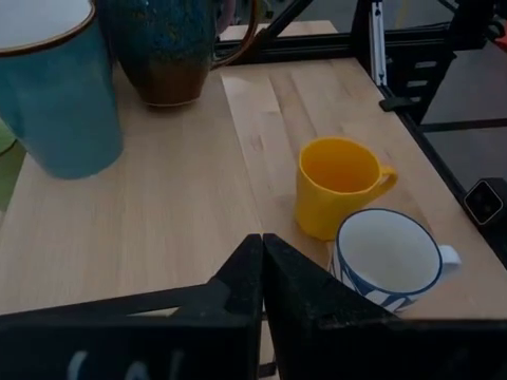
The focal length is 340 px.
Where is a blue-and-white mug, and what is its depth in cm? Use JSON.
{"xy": [389, 263], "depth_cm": 29.7}
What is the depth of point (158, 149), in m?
0.306
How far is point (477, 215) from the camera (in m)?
0.420
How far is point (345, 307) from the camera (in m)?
0.062
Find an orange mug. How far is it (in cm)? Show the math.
Pixel: (344, 178)
Edge pixels: (294, 214), (367, 150)
Size in pixels = sqrt((367 - 294)**2 + (214 - 150)**2) = 97 px
Real size ~ 11.2 cm
Depth = focal length * real size / size in pixels = 340 * 11.2 / 97 = 39.3 cm
